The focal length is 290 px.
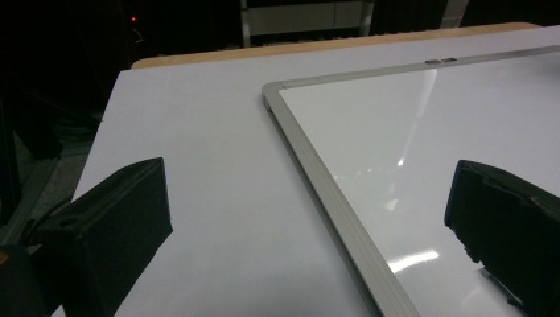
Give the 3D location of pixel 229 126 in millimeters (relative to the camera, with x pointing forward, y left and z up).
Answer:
(281, 50, 32)

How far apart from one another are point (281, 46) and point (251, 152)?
315 mm

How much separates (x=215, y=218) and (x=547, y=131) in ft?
0.965

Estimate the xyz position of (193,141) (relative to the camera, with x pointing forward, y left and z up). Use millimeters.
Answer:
(262, 79, 15)

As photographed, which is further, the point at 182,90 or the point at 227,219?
the point at 182,90

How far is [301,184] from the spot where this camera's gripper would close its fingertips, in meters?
0.107

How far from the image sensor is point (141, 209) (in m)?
0.074

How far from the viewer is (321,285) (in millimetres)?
159

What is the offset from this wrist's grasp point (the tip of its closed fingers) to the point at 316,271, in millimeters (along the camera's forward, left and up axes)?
(52, -11, -58)

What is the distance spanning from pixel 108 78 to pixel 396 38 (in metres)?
1.217

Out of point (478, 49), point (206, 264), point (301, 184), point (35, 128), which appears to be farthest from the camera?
point (35, 128)

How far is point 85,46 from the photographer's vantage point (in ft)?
3.787

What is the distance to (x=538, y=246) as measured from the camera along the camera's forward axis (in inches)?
2.51

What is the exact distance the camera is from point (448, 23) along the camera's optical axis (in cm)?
200.5

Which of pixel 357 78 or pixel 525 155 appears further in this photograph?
pixel 357 78

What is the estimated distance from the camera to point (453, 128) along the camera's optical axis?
0.257 m

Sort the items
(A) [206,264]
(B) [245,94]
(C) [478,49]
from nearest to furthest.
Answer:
(A) [206,264], (B) [245,94], (C) [478,49]

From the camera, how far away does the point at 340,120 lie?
0.268 metres

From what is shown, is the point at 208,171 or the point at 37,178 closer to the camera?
the point at 208,171

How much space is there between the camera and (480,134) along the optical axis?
250 millimetres

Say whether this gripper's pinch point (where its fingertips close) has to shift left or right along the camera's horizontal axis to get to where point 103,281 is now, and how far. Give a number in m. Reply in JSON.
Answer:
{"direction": "left", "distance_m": 0.047}

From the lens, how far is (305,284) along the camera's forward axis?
6.29 inches

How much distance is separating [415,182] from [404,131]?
6.5 centimetres

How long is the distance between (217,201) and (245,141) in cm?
7.2

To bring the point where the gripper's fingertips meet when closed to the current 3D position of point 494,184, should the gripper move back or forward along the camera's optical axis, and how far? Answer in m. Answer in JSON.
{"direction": "back", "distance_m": 0.039}

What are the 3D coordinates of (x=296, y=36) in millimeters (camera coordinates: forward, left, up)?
(1792, -102, 767)

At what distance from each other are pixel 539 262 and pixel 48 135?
5.012ft
